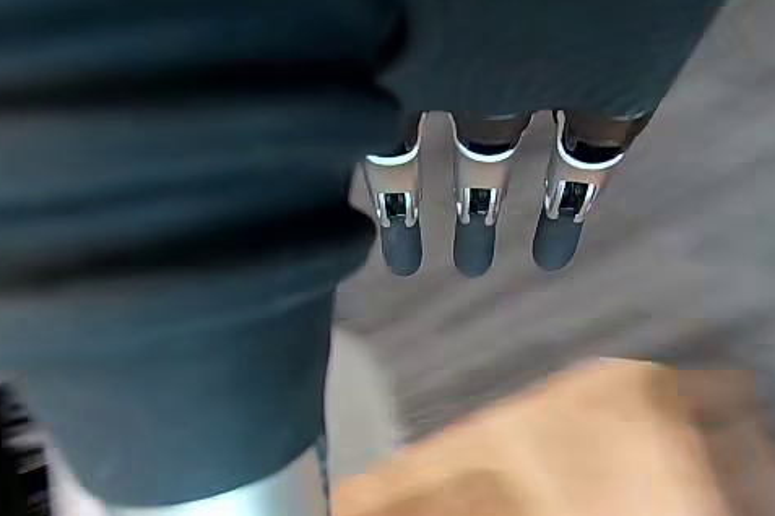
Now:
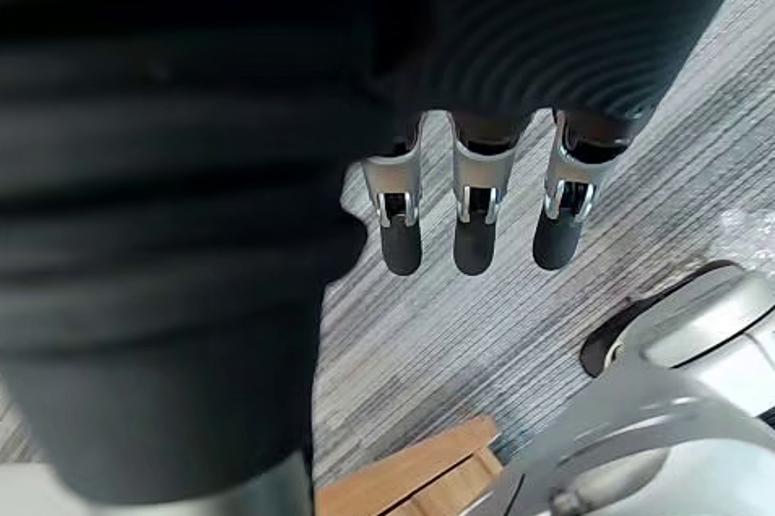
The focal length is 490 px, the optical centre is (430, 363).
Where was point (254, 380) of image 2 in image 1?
on the gripper
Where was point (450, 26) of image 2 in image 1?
on the gripper
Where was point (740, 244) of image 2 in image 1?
out of view
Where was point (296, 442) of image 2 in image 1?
on the gripper
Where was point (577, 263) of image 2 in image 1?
out of view
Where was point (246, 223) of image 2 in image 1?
on the gripper
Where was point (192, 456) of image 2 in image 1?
on the gripper
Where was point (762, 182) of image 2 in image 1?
out of view
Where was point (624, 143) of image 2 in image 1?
on the gripper
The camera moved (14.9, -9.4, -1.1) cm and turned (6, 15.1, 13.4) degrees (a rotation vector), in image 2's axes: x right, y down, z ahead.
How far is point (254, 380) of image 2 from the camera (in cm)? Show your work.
Match in image 1: it moves with the camera, so can't triangulate
Estimated depth ≈ 6.0 cm
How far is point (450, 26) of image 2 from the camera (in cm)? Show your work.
Match in image 1: it moves with the camera, so can't triangulate
Estimated depth ≈ 5.8 cm
